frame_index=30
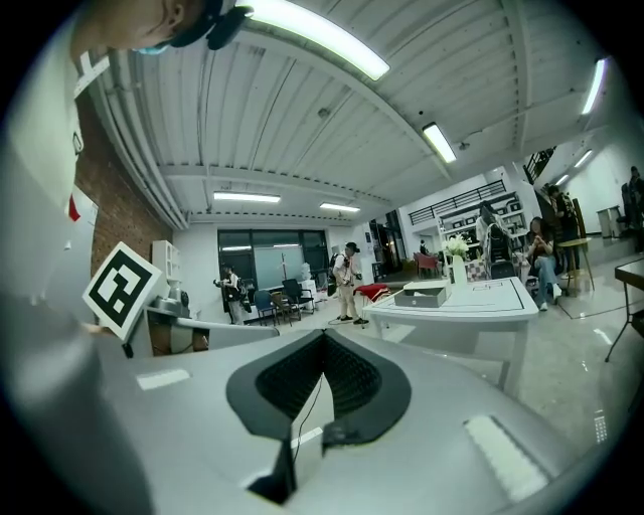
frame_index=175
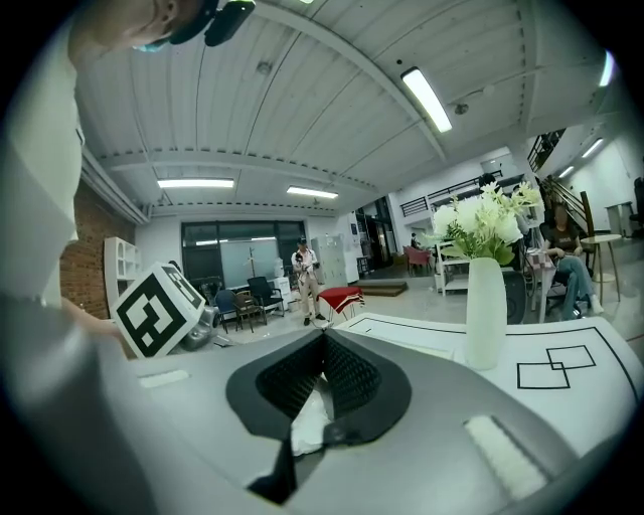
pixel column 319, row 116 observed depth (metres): 1.50
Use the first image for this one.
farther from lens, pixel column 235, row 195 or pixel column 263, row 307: pixel column 263, row 307
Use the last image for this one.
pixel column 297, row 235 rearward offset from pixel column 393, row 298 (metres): 1.65
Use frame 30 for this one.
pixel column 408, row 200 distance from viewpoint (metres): 3.79
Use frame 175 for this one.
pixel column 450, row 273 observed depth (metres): 2.57
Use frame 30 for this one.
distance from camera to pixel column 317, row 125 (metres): 1.58
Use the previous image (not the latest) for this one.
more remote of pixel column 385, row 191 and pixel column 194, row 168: pixel column 385, row 191
